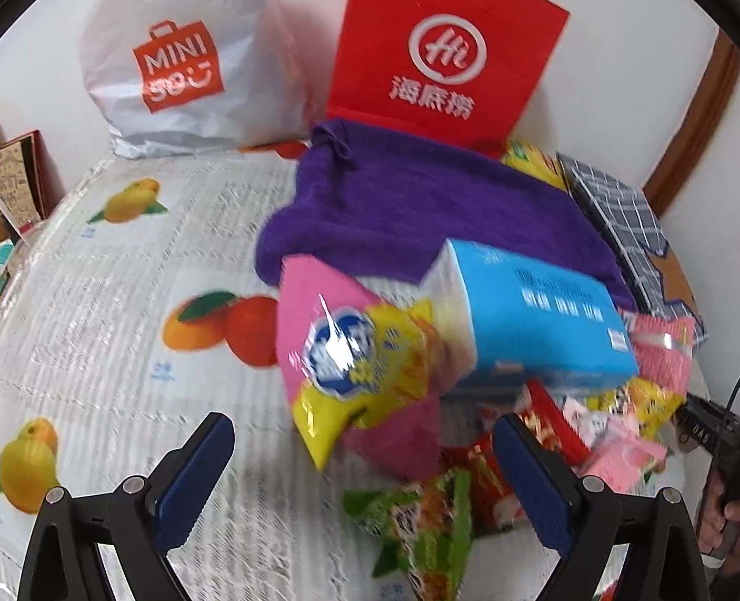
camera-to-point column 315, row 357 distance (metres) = 0.137
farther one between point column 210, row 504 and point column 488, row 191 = point column 488, row 191
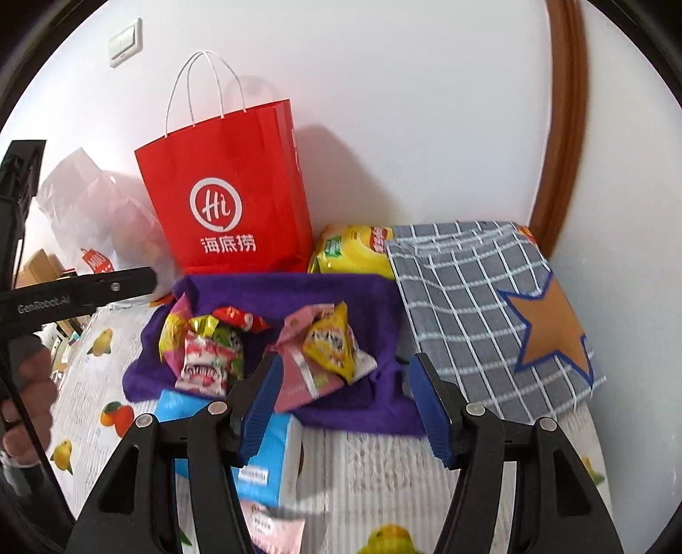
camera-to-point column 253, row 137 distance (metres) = 0.248
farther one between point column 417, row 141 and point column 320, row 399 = point column 417, row 141
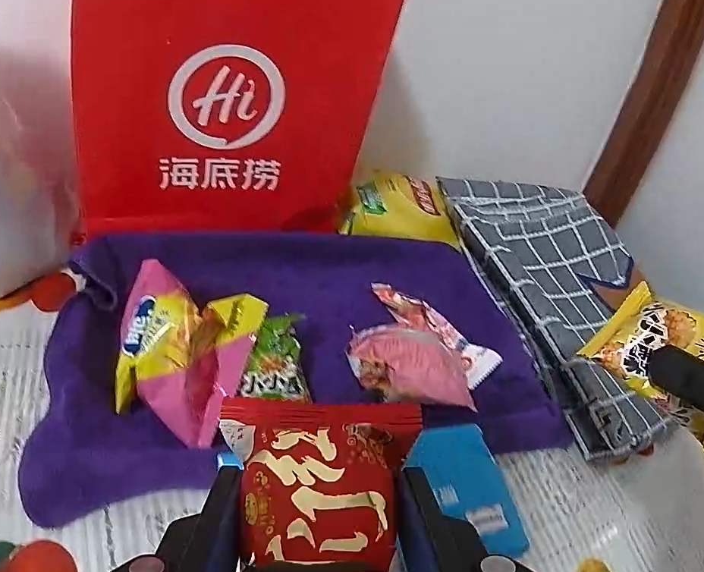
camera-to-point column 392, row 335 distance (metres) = 0.324
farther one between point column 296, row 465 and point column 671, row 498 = point column 671, row 498
